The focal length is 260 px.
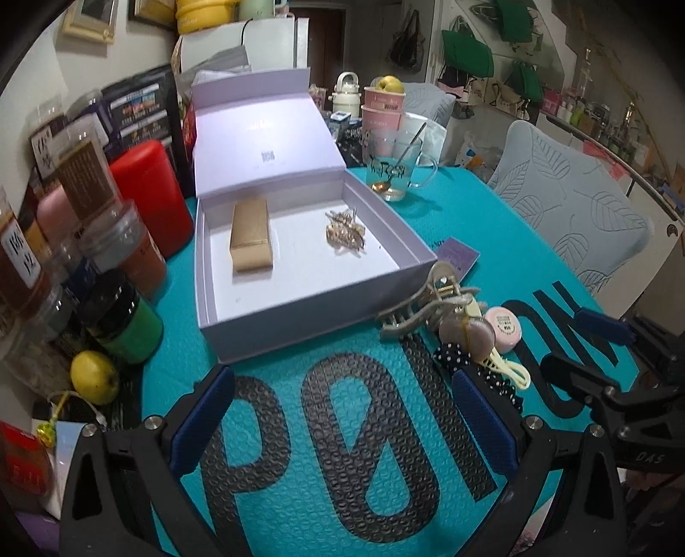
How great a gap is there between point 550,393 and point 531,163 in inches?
20.74

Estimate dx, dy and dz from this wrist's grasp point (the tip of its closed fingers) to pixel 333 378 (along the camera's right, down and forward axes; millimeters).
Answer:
(-6, 42, 86)

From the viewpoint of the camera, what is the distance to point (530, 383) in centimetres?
21.0

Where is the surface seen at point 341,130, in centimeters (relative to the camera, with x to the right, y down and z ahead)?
(0.1, -43.0, 61.6)

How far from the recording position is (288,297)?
0.27 meters

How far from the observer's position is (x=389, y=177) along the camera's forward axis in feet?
1.25

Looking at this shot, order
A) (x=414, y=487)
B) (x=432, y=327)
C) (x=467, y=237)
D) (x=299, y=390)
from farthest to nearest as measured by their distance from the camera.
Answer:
(x=467, y=237)
(x=432, y=327)
(x=299, y=390)
(x=414, y=487)

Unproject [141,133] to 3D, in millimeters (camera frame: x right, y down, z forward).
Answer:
(-301, -235, 257)

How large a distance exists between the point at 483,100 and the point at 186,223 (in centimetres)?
245.3

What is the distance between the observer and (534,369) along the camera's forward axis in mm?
221

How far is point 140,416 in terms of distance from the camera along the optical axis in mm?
170

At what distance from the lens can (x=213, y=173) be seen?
31.4 cm

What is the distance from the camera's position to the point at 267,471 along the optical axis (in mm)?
159

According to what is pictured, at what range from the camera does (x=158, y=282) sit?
25.0cm

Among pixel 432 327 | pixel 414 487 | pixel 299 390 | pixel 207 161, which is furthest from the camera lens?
pixel 207 161

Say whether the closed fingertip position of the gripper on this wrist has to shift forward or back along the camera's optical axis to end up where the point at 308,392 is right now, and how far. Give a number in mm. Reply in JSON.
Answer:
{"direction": "forward", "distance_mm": 76}

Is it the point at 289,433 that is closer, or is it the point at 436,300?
the point at 289,433

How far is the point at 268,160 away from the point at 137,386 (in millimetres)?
335

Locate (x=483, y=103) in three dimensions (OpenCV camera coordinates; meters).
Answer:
(1.228, -1.605, 1.598)

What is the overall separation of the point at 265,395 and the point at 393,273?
15.1 cm

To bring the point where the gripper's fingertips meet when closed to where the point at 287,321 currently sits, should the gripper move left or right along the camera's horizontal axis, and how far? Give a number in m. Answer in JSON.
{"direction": "left", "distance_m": 0.043}

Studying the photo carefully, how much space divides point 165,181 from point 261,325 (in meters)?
0.23

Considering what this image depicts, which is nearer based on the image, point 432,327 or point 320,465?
point 320,465

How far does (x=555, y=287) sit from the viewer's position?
30.5 centimetres

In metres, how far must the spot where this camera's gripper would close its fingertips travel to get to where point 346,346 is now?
0.11
